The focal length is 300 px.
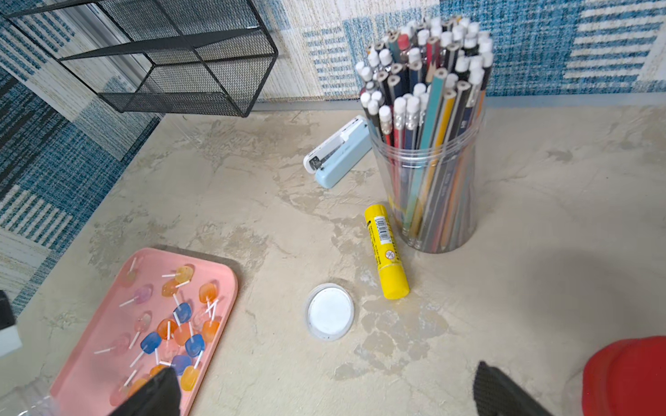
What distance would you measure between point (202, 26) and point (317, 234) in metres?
0.39

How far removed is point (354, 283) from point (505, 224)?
0.17 meters

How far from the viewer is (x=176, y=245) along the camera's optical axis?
460 mm

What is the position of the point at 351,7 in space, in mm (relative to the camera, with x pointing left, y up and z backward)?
(-23, 246, -409)

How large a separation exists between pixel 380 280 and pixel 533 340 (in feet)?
0.45

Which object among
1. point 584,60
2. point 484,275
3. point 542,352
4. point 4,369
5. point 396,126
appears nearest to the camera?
point 396,126

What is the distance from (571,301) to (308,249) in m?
0.27

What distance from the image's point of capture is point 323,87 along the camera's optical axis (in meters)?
0.53

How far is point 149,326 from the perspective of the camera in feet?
1.28

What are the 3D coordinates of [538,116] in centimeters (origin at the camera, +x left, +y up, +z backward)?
(-24.5, 10.2, -36.8)

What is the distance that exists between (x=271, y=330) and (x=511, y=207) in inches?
11.31

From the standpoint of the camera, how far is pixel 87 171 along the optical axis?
0.63m

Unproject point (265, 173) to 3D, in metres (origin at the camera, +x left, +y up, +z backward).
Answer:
(0.106, 0.050, -0.477)

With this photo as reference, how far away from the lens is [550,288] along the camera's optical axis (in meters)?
0.27

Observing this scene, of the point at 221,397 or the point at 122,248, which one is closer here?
the point at 221,397

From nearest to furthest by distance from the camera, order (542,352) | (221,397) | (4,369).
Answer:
(542,352) < (221,397) < (4,369)

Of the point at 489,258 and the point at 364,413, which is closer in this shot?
the point at 364,413

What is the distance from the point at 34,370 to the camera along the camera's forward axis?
426 mm

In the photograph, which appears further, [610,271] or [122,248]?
[122,248]

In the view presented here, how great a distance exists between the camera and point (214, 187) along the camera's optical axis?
0.50 m

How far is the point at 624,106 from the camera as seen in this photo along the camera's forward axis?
0.34m

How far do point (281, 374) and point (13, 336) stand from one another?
228mm

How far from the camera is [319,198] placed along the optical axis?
414mm
